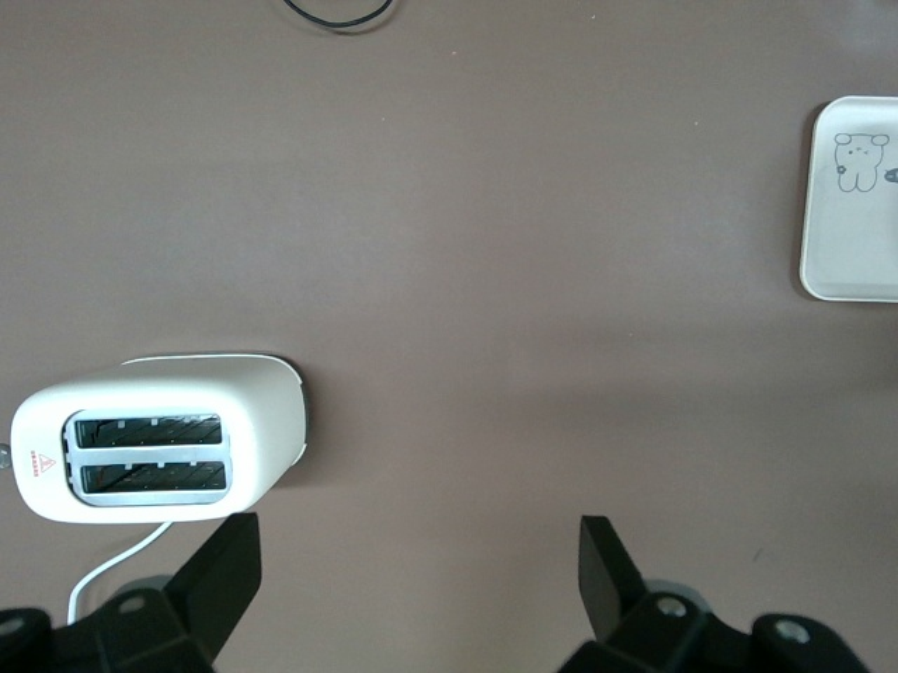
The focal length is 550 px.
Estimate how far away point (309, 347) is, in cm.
61.8
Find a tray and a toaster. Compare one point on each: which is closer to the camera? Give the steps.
Tray: pixel (848, 205), depth ≈ 60.0 cm
Toaster: pixel (153, 435), depth ≈ 50.0 cm
Depths: 50.0 < 60.0
Closer to the camera: toaster
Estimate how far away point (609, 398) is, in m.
0.627
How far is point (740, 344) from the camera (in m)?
0.622
